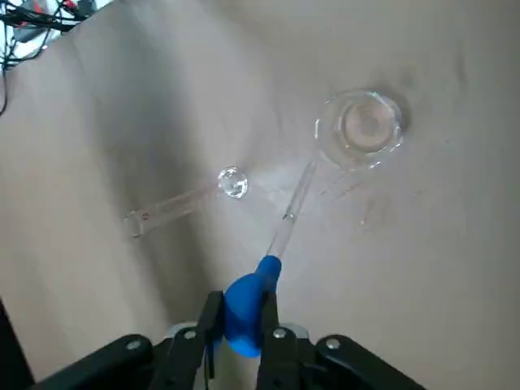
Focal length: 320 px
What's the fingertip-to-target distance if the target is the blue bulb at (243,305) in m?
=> 0.016 m
